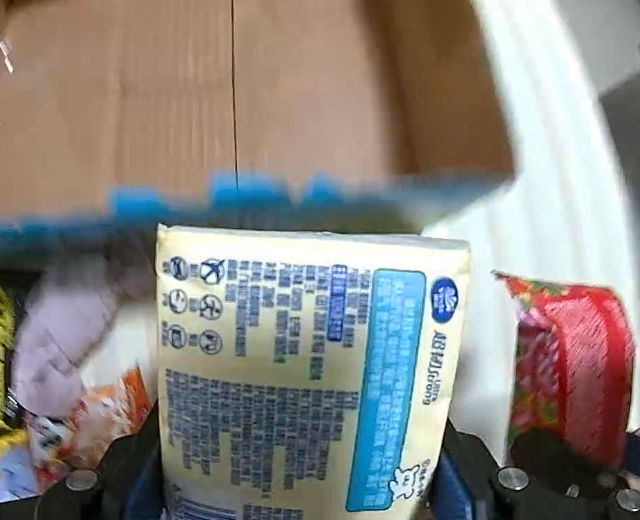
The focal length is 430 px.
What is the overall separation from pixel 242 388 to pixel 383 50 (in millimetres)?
287

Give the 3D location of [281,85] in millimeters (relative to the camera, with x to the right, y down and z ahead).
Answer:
(-25, -120, 274)

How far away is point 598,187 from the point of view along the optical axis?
1.069 feet

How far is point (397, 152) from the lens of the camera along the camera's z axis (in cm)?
28.4

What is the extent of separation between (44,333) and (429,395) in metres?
0.24

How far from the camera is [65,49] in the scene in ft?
0.83

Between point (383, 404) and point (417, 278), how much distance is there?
0.087 feet

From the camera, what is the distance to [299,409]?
82 millimetres

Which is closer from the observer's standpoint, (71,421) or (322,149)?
(71,421)

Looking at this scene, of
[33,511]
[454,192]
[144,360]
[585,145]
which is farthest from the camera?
[585,145]

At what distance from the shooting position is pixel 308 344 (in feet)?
0.27

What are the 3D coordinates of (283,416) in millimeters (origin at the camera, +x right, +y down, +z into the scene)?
(-7, 32, 82)

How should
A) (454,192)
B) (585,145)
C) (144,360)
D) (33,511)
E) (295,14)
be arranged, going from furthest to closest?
(585,145)
(295,14)
(144,360)
(454,192)
(33,511)

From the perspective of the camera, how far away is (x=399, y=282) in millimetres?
81

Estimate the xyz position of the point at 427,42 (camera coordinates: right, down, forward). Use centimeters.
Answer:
(7.2, -14.5, 25.1)

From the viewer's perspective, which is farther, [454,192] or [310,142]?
[310,142]

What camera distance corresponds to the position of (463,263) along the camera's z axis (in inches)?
3.23

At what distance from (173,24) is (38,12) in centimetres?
13.1

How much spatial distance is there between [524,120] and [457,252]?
1.005ft

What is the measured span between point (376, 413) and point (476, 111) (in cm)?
18.1

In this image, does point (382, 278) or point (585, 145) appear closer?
point (382, 278)

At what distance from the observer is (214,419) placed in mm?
82

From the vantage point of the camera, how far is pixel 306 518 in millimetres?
84
